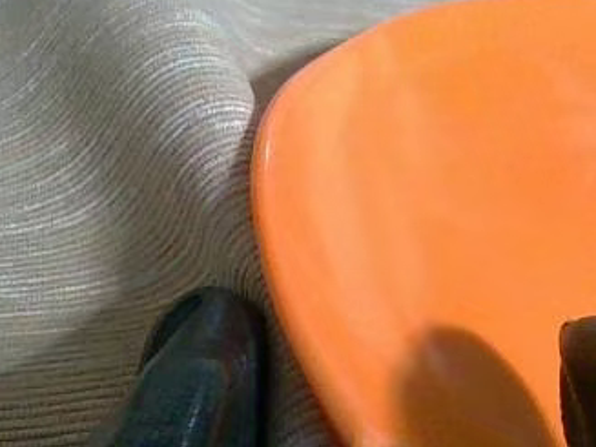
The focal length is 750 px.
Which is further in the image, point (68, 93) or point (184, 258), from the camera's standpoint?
point (68, 93)

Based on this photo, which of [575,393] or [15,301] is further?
[15,301]

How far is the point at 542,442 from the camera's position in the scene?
98 mm

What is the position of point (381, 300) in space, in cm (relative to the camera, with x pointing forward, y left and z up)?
(10.9, -1.3, -1.2)

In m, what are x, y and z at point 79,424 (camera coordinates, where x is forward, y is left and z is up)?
(0.096, 0.028, -0.026)

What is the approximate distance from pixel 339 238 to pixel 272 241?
1.6cm

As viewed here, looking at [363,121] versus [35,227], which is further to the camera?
[363,121]

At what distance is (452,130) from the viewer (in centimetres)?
15.5

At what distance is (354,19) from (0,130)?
0.339ft

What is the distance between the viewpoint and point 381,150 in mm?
139

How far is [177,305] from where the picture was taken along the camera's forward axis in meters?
0.088

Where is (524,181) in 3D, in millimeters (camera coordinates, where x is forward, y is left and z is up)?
(153, -48, 9)

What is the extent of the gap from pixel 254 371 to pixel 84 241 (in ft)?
0.166

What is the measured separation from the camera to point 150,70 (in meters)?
0.127

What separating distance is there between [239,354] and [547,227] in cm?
8.7

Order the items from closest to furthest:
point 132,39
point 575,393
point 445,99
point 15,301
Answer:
1. point 575,393
2. point 15,301
3. point 132,39
4. point 445,99

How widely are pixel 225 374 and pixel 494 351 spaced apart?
2.10 inches

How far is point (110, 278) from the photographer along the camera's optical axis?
0.119 meters

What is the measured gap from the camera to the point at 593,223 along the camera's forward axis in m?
0.148

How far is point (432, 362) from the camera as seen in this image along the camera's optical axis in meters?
0.104

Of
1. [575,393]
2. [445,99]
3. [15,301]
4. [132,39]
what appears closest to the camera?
[575,393]

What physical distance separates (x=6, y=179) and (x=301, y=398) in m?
0.070

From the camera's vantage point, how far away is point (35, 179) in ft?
0.419
